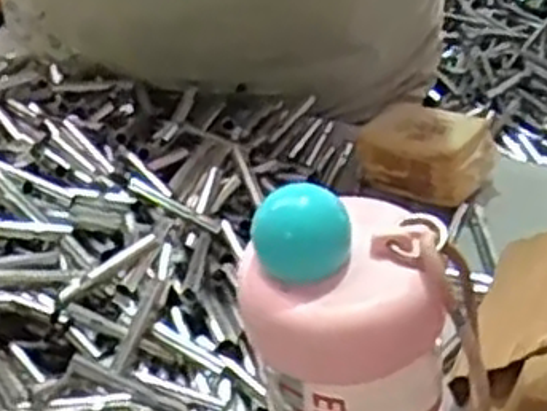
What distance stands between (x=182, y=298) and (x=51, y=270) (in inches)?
3.02

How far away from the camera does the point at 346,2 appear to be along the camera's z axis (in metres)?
0.674

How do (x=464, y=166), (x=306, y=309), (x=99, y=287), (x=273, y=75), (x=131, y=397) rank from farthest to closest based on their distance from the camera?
(x=273, y=75)
(x=464, y=166)
(x=99, y=287)
(x=131, y=397)
(x=306, y=309)

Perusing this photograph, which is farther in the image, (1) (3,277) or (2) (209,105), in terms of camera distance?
(2) (209,105)

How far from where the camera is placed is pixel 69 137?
65.6cm

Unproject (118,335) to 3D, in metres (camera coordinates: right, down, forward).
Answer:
(-0.086, 0.072, 0.536)

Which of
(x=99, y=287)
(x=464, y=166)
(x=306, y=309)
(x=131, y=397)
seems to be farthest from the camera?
(x=464, y=166)

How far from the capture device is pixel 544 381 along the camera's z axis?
0.433 metres

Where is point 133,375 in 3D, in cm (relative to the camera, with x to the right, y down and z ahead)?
(-7.6, 9.2, 52.6)

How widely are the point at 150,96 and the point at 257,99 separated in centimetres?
8.5

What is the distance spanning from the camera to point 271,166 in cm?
66.9

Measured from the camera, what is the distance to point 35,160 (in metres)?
0.603

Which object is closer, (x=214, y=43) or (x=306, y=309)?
(x=306, y=309)

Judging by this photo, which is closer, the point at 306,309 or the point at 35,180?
the point at 306,309

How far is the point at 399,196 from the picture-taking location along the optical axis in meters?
0.662

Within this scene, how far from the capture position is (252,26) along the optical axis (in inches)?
26.01

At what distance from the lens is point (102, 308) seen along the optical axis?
1.808 ft

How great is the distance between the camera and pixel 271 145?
71.6 cm

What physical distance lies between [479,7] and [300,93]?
39.4 cm

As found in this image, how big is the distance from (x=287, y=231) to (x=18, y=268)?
195 millimetres

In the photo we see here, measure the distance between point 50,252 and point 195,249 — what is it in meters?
0.090

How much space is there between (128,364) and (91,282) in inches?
1.98

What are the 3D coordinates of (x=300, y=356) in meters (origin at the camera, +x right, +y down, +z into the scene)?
(0.011, 0.063, 0.406)
